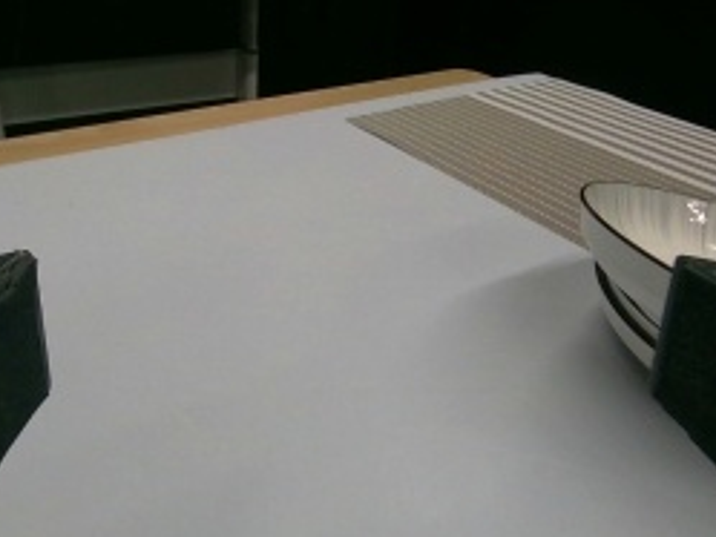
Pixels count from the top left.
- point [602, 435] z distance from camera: 25.9 centimetres.
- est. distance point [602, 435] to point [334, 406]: 10.6 centimetres.
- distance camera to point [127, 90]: 165.4 centimetres.
